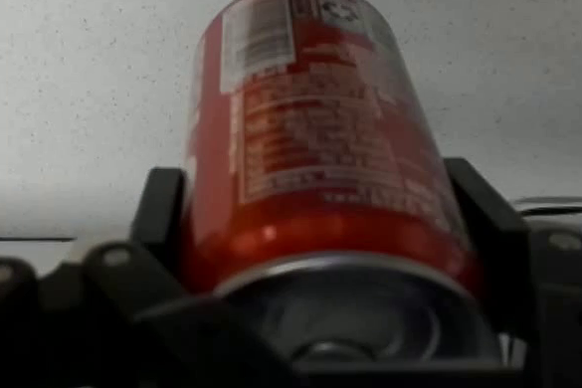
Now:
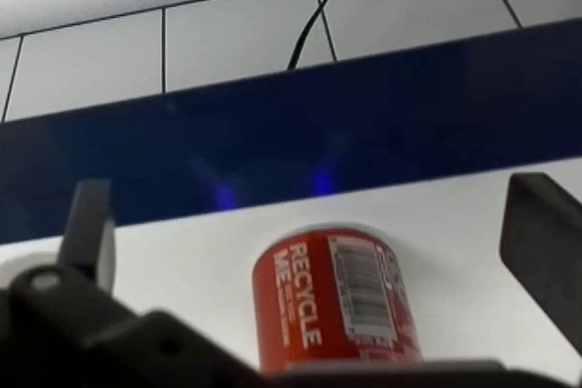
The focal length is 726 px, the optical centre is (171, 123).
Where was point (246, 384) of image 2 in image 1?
on the gripper
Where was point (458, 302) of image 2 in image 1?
out of view
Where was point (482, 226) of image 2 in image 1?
out of view
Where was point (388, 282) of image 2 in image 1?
out of view
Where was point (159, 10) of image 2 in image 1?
hidden
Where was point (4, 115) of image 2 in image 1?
out of view
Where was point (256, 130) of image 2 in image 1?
out of view
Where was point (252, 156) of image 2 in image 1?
out of view
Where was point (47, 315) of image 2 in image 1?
on the gripper
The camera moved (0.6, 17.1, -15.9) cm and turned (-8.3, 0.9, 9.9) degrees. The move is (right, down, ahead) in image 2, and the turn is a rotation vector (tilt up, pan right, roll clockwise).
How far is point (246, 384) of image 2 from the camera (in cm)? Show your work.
In image 1: it moves with the camera, so can't triangulate
Depth ≈ 8.3 cm
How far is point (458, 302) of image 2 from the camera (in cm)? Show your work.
In image 1: out of view, so can't triangulate
Depth ≈ 30.3 cm
